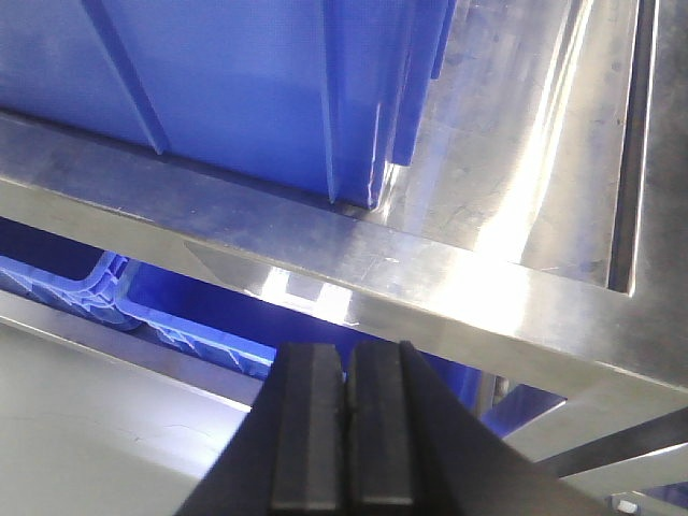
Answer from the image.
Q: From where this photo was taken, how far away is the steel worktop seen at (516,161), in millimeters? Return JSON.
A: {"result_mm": 308}
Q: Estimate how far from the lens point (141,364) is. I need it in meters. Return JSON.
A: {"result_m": 0.715}
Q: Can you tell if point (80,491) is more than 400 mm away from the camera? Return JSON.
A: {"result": true}
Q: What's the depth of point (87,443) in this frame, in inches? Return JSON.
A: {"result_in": 39.6}
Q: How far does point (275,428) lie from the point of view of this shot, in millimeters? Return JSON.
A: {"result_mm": 86}
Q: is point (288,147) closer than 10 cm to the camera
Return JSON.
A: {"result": false}
